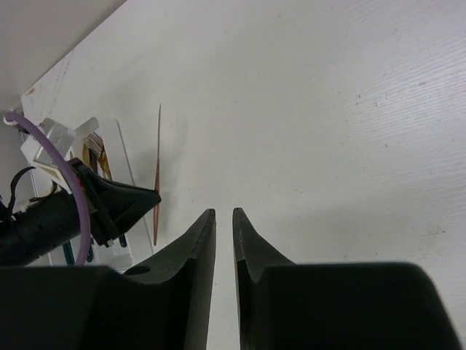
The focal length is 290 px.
**Is the separation between the tray at x=122, y=164 and the tool tip below 0.9 m?**
yes

**Give the depth of the held utensil at x=156, y=175 relative to the camera. Reply in plain English.**
It's 0.470 m away.

**what's the side-to-side gap from the fingers to the held utensil at x=156, y=175
Reply in plain English.**
For the held utensil at x=156, y=175: 0.120 m to the left.

